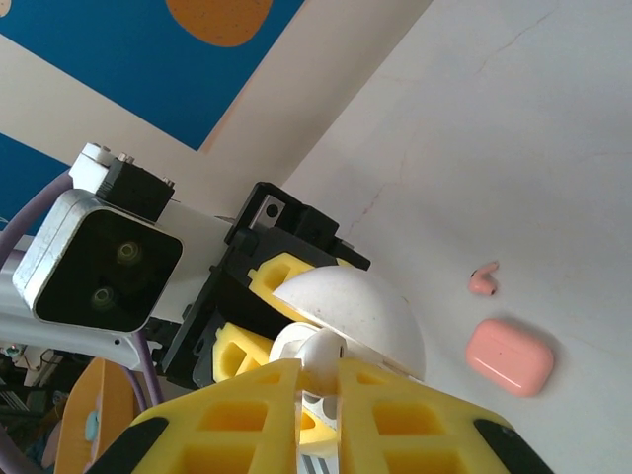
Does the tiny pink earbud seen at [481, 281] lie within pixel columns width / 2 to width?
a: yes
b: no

a

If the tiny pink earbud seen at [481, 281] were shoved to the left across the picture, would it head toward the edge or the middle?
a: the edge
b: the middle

b

